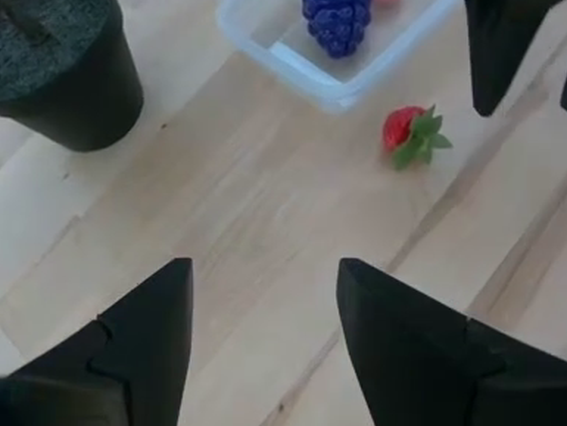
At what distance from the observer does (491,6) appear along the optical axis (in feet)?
0.66

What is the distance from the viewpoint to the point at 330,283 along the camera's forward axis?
0.29 metres

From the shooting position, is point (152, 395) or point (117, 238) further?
point (117, 238)

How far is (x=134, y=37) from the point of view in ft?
1.26

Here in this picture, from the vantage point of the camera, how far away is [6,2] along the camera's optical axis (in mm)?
257

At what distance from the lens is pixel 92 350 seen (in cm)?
6.2

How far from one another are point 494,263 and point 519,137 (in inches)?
3.28

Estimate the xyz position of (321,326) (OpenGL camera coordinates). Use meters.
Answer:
(0.021, -0.066, -0.285)

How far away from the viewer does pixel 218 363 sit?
0.28 metres

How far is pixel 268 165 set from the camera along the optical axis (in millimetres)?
326

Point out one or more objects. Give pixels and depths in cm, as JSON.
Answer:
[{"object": "blue-purple bumpy fruit", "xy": [336, 8], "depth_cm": 32.1}]

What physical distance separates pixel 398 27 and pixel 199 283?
0.23m

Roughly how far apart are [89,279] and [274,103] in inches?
7.05

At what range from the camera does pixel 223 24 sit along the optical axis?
0.31 m

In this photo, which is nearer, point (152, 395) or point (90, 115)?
point (152, 395)

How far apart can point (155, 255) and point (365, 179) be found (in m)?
0.15

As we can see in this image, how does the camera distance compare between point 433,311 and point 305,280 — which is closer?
point 433,311

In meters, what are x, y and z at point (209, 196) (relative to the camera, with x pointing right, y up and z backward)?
(-0.051, 0.011, -0.324)
